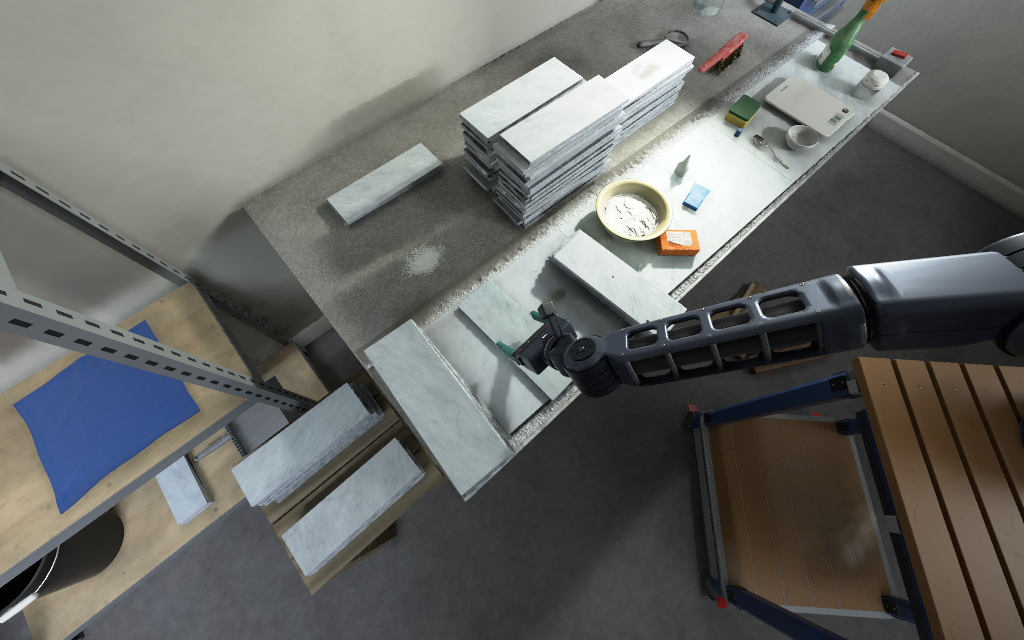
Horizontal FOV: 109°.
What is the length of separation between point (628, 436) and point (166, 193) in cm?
163.0

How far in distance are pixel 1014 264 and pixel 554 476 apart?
4.270ft

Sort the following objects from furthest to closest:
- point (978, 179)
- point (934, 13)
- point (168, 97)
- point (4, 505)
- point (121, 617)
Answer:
point (978, 179) > point (934, 13) > point (121, 617) > point (4, 505) > point (168, 97)

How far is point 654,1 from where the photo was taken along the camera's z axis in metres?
1.355

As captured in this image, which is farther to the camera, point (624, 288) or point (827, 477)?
point (827, 477)

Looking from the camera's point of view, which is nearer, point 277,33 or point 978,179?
point 277,33

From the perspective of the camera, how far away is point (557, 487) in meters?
1.429

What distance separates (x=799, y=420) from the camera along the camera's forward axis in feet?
4.527

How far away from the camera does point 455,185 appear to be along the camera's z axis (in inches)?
40.10

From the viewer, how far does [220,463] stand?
4.434ft

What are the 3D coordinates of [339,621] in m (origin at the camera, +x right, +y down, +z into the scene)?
(-0.589, 1.029, 1.261)

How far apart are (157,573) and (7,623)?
1.544 ft

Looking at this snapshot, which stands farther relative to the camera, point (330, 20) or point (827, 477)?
point (827, 477)

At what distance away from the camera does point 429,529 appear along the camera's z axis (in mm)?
1369

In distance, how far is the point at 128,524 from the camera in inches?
50.16

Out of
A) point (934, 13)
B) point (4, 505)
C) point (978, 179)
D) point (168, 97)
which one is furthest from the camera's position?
point (978, 179)

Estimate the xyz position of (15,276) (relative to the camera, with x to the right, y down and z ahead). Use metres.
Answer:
(-1.061, -0.093, 0.790)

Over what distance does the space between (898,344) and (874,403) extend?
0.427 m

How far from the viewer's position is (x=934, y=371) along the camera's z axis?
75.4 cm

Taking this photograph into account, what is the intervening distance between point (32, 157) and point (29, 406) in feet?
2.050

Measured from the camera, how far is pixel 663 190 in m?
1.010

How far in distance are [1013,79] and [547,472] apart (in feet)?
9.156

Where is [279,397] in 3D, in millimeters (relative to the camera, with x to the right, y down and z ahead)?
(-631, 210, 1003)
